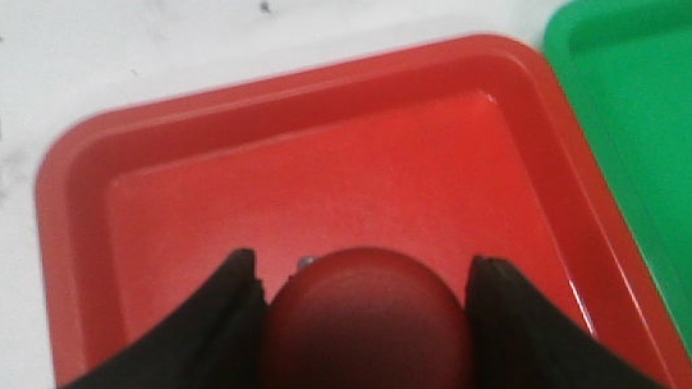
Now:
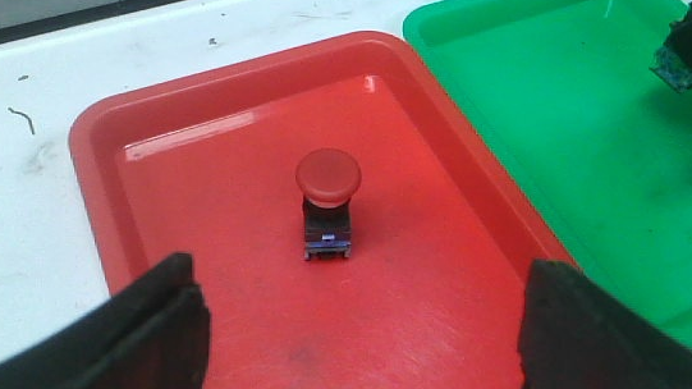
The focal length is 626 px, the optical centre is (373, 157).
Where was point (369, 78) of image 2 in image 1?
[478, 98]
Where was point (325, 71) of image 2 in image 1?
[418, 89]
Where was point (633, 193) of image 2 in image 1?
out of view
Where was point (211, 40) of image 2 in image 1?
[263, 5]
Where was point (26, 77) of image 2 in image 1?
out of view
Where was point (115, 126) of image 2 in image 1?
[107, 154]
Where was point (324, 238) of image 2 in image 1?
out of view
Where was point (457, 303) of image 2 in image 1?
out of view
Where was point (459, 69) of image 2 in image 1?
[614, 100]
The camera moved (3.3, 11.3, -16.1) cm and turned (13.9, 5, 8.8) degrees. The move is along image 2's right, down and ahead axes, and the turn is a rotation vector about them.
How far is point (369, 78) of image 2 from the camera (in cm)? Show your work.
In image 1: (478, 98)
Lens distortion: small
Without the rotation = (478, 98) rotated by (-13.9, -5, -8.8) degrees = (424, 239)
Parallax in y = 239 - 78 = 161 px
Pixels from centre = 239 - 157 = 82 px
Depth = (focal length * move down - pixels from centre * move ahead) / parallax = (626 * 11.3 - 82 * (-16.1)) / 161 = (7073.8 - (-1320.2)) / 161 = 8394 / 161 = 52.1 cm
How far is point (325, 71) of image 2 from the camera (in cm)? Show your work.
In image 1: (418, 89)
Lens distortion: small
Without the rotation = (418, 89) rotated by (-13.9, -5, -8.8) degrees = (364, 239)
Parallax in y = 239 - 71 = 168 px
Pixels from centre = 239 - 157 = 82 px
Depth = (focal length * move down - pixels from centre * move ahead) / parallax = (626 * 11.3 - 82 * (-16.1)) / 168 = (7073.8 - (-1320.2)) / 168 = 8394 / 168 = 50.0 cm
